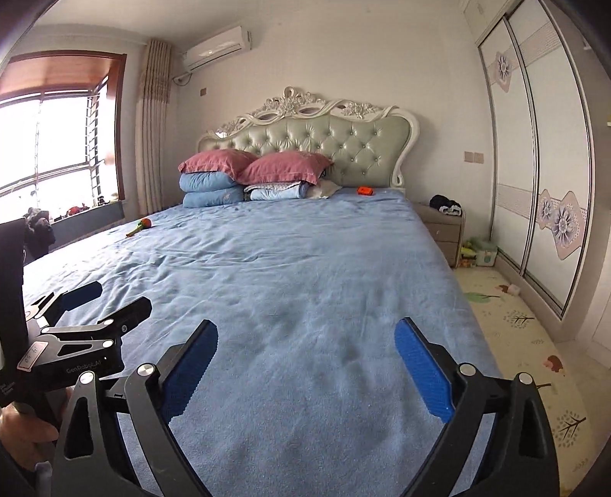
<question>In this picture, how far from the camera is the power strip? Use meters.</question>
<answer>Power strip not found.</answer>
<question>How far does the camera sit from the nightstand? Use meters.</question>
<answer>1.51</answer>
<question>Is a pale storage box visible?</question>
<answer>Yes.</answer>
<question>Locate the curtain and estimate the distance from the camera (meters).</question>
<answer>x=152, y=125, 1.84 meters</answer>
